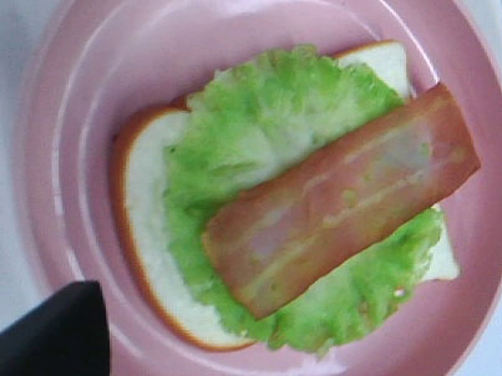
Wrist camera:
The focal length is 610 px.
[INFO] the bacon strip at column 293, row 227 separation from fingertips: 107 mm
